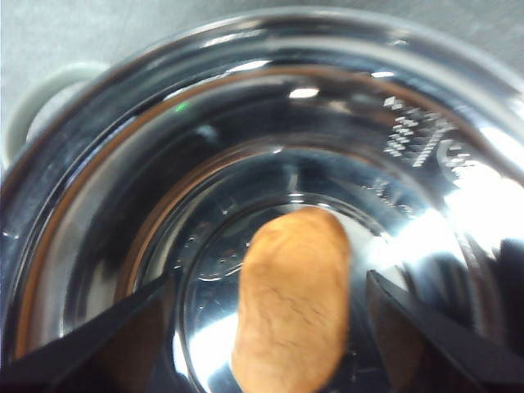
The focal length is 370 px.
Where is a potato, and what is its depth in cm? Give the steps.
Pixel: (293, 295)
Endpoints: (239, 295), (348, 306)
Apparent span = √((348 - 239)² + (306 - 295)²) = 110 px
True span ≈ 4.4 cm
Distance = focal length · true span / apparent span = 370 · 4.4 / 110 = 14.8 cm
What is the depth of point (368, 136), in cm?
17.8
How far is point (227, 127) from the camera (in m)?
0.188
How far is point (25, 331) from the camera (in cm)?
15.1
